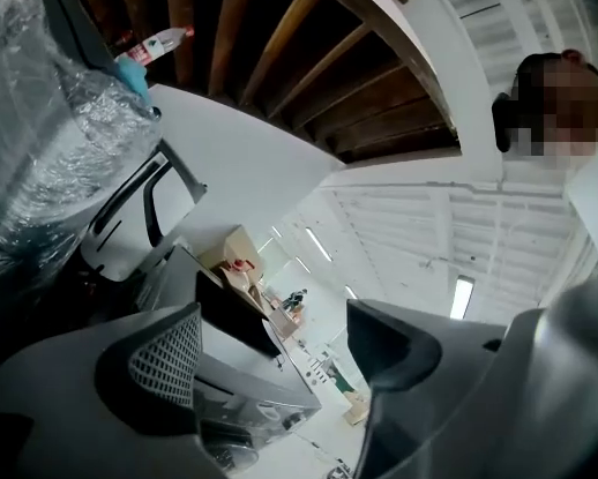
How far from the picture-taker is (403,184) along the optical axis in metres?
1.411

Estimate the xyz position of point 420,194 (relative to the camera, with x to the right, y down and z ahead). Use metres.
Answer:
(1.256, -0.426, 1.574)

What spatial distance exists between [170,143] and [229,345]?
61.08 inches

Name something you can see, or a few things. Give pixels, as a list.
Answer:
- appliance (249, 379)

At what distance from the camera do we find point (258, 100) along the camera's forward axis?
47.27 inches

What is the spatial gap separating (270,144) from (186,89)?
0.916m

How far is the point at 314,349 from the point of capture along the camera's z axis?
221.39 inches

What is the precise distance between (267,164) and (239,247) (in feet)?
2.738

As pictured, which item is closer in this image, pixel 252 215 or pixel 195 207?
pixel 195 207

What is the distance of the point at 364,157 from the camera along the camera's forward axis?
1718mm

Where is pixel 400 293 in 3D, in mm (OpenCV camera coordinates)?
(2178, 1201, 3520)

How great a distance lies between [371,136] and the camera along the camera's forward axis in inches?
50.68

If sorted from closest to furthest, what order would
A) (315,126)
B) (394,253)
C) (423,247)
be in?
(315,126) → (423,247) → (394,253)

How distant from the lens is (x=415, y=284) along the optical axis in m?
2.840

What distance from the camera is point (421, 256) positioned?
7.034ft

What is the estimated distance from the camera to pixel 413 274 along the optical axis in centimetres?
265.8

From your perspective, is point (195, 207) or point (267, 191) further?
point (267, 191)

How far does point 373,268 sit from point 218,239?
3192 millimetres
